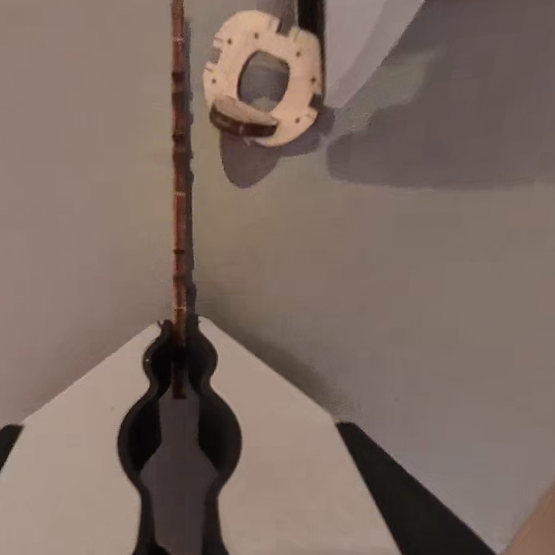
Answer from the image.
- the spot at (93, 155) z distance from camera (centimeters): 16.2
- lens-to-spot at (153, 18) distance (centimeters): 17.2
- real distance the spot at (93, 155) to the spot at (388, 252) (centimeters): 9.3
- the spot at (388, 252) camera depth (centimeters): 15.9
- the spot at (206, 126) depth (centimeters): 16.5
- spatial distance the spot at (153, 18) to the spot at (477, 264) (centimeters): 12.0
